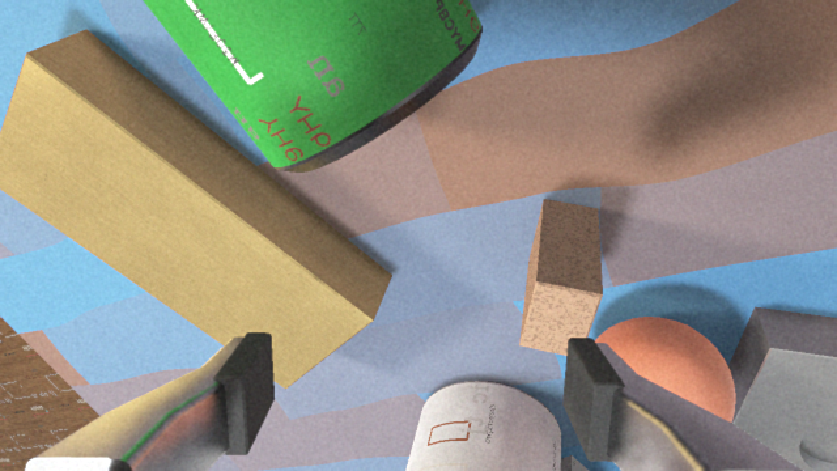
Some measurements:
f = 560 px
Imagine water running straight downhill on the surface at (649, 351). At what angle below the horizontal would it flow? 77 degrees
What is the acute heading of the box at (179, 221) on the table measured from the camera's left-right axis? 40 degrees
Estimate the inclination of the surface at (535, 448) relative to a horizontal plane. 90 degrees
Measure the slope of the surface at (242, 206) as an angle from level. 90 degrees
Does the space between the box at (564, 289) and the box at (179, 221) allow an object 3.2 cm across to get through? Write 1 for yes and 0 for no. 1
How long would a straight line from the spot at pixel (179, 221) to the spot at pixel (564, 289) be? 15.1 cm
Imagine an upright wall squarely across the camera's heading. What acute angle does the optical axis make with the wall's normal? 53 degrees
